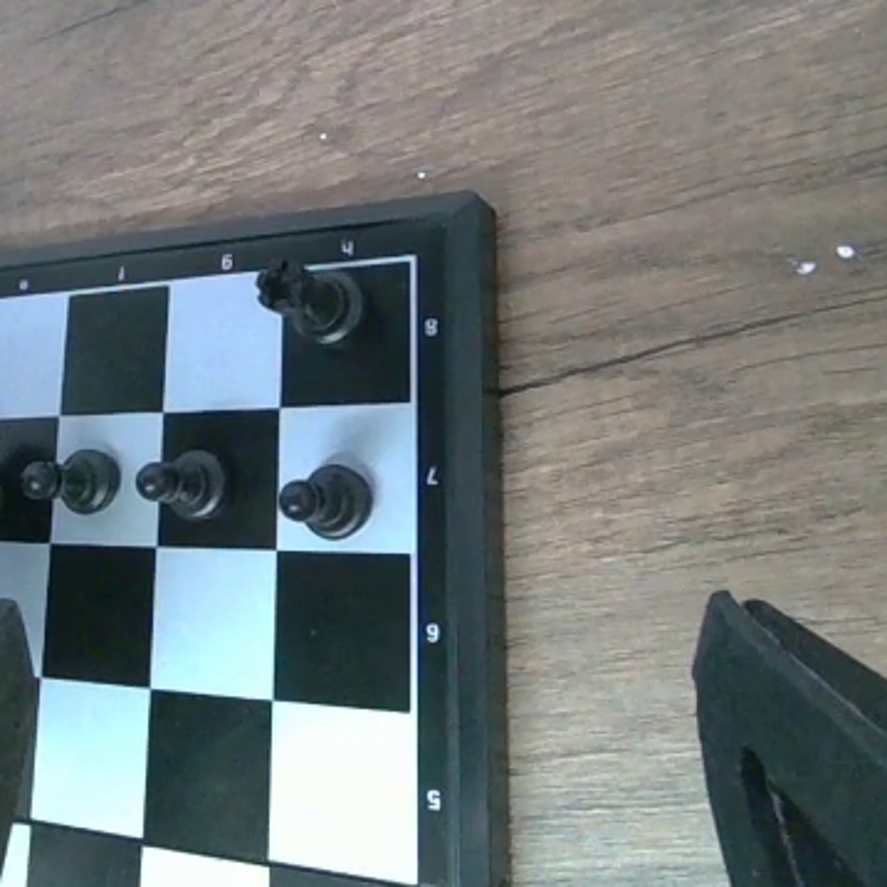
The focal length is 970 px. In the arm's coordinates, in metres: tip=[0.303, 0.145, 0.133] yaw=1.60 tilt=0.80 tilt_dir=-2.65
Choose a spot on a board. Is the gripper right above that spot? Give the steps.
Board: at (270, 697)
Going straight down, the gripper lands at: (599, 613)
Error right in the image ~ -0.069 m
Error up in the image ~ -0.019 m
Image right, in the arm's axes = (cos(yaw), sin(yaw)) = (cos(1.60), sin(1.60)) = (-0.029, 1.000)
Image up, in the arm's axes = (-sin(yaw), cos(yaw)) = (-1.000, -0.029)
Move = error right * image right + error up * image up = -0.069 * (-0.029, 1.000) + (-0.019) * (-1.000, -0.029) = (0.021, -0.068) m
Goal = tip + move = (0.303, 0.145) + (0.021, -0.068) = (0.324, 0.077) m
Distance to move = sqrt(0.021**2 + (-0.068)**2) = 0.071 m
Lined up (within 0.02 m)? 0.071 >= 0.02, so no
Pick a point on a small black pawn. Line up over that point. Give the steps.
Small black pawn: at (189, 485)
Going straight down, the gripper lands at: (599, 613)
Error right in the image ~ -0.082 m
Error up in the image ~ 0.026 m
Image right, in the arm's axes = (cos(yaw), sin(yaw)) = (cos(1.60), sin(1.60)) = (-0.029, 1.000)
Image up, in the arm's axes = (-sin(yaw), cos(yaw)) = (-1.000, -0.029)
Move = error right * image right + error up * image up = -0.082 * (-0.029, 1.000) + 0.026 * (-1.000, -0.029) = (-0.024, -0.083) m
Goal = tip + move = (0.303, 0.145) + (-0.024, -0.083) = (0.279, 0.062) m
Distance to move = sqrt((-0.024)**2 + (-0.083)**2) = 0.086 m
Lined up already (within 0.02 m)? 0.086 >= 0.02, so no
